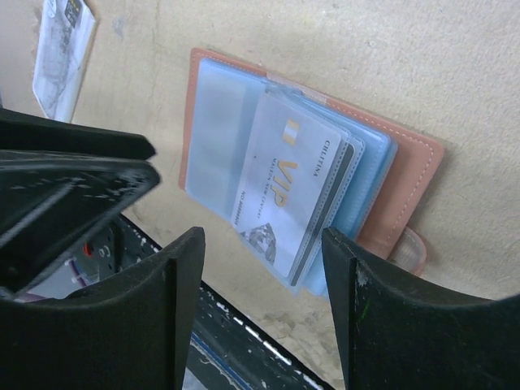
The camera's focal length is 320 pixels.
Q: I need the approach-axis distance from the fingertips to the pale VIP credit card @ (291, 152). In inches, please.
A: 1.4 in
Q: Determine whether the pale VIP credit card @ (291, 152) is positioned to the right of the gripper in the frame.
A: Yes
